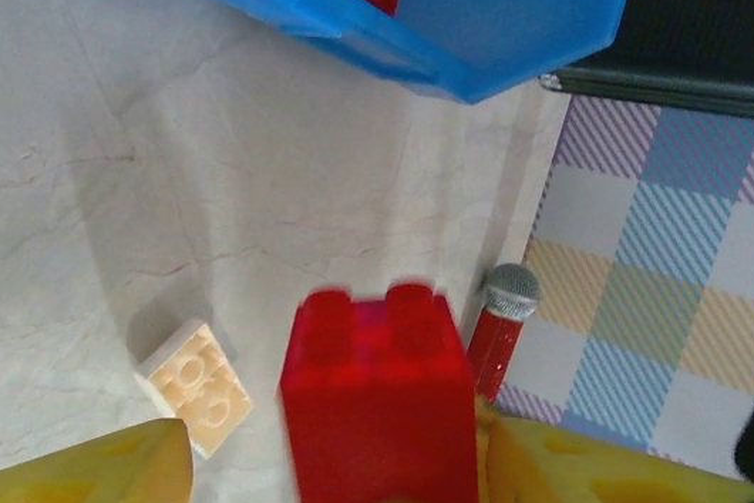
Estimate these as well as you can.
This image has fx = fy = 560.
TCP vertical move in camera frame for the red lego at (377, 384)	up
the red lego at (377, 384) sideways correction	right 0.6 centimeters
